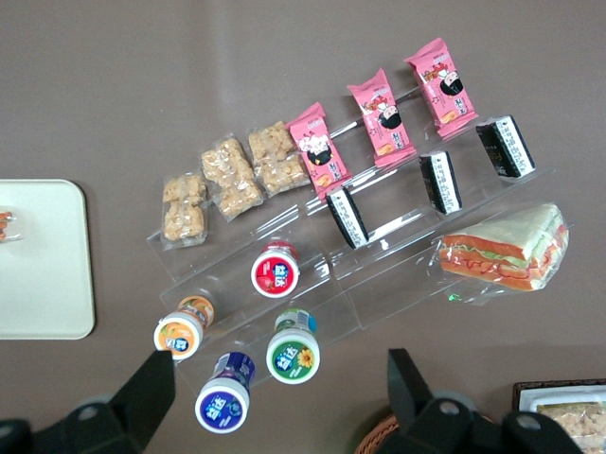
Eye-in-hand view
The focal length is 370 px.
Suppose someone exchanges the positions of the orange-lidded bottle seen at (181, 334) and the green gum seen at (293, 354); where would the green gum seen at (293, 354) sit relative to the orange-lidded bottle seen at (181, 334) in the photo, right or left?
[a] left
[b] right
[a]
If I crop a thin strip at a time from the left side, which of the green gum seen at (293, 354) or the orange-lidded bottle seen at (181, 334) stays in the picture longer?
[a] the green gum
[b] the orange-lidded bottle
[a]
